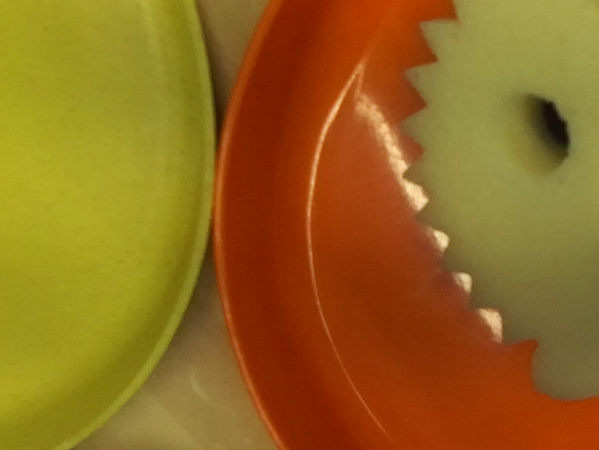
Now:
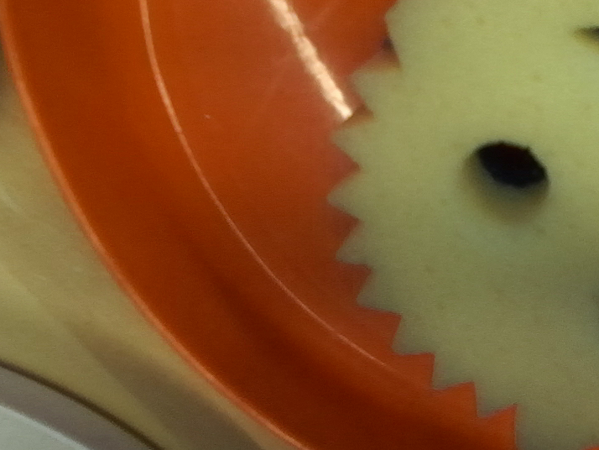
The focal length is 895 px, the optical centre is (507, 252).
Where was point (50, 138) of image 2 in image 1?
[248, 363]
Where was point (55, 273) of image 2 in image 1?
[230, 443]
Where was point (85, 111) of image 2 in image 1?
[269, 338]
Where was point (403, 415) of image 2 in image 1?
out of view
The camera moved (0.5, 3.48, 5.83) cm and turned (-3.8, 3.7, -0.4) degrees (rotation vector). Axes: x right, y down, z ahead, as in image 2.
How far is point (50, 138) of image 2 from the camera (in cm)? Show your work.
Same point in image 1: (248, 363)
Lens distortion: small
Corrected for the turn = (248, 363) rotated by (3.8, -3.7, 0.4) degrees = (185, 303)
Shift in y = 303 - 138 = 165 px
Pixels from centre = 303 - 252 = 51 px
Depth = (focal length * move down - pixels from centre * move ahead) / shift = (895 * 3.48 - 51 * 5.83) / 165 = (3114.6 - 297.33) / 165 = 2817.27 / 165 = 17.1 cm
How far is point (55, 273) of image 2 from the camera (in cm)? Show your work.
Same point in image 1: (230, 443)
Lens distortion: small
Corrected for the turn = (230, 443) rotated by (3.8, -3.7, 0.4) degrees = (168, 383)
Shift in x = 168 - 55 = 113 px
Pixels from centre = 168 - 507 = -339 px
Depth = (focal length * move right - pixels from centre * move ahead) / shift = (895 * 0.5 - (-339) * 5.83) / 113 = (447.5 - (-1976.37)) / 113 = 2423.87 / 113 = 21.5 cm
